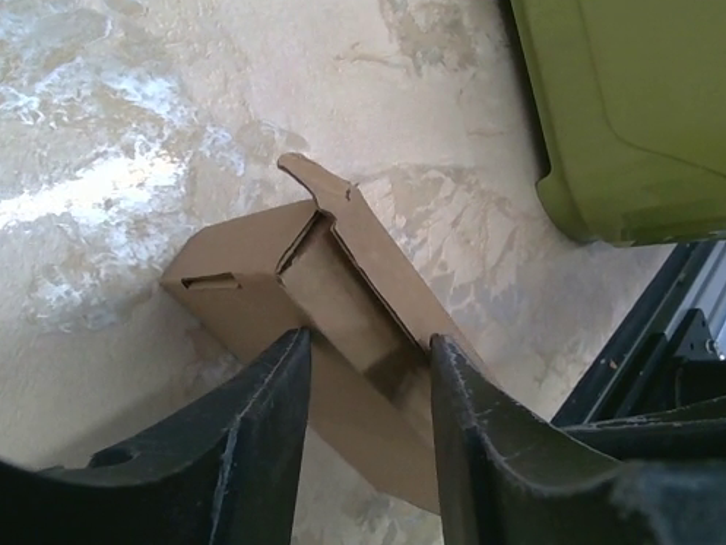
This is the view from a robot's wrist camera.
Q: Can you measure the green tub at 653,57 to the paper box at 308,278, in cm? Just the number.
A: 24.6
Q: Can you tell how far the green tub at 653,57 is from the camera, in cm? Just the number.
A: 28.1
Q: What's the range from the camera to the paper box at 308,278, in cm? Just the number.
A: 13.7
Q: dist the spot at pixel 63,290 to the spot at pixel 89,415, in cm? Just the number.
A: 3.9
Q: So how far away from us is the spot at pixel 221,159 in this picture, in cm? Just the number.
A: 22.0
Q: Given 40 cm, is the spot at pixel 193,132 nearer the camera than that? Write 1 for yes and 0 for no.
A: 1
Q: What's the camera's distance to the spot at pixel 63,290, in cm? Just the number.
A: 18.0
